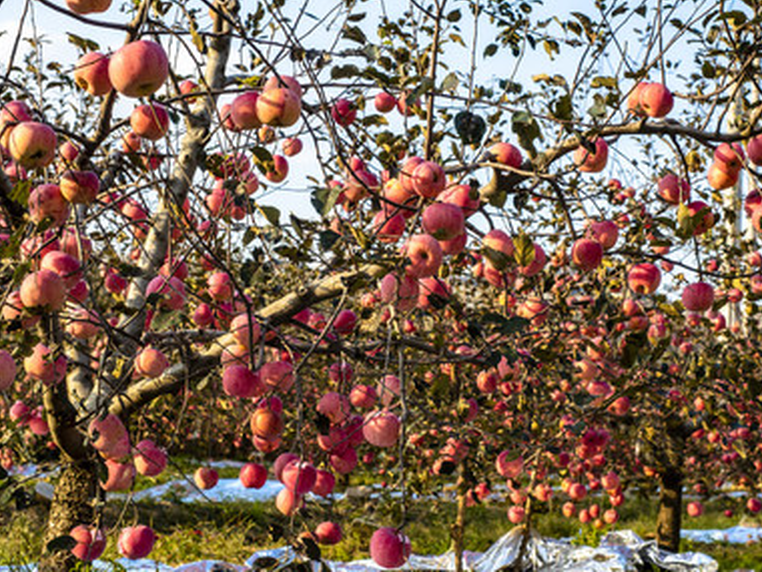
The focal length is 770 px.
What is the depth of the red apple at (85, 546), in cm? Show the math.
Opposite edges: (87, 525), (87, 562)
Physical size ≈ 12.4 cm
Apparent size = 562 - 525 = 37 px
Distance = focal length * physical size / apparent size = 770 * 12.4 / 37 = 258.1 cm
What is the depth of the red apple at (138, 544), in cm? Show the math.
Opposite edges: (117, 542), (155, 542)
Physical size ≈ 12.1 cm
Apparent size = 155 - 117 = 38 px
Distance = focal length * physical size / apparent size = 770 * 12.1 / 38 = 245.2 cm
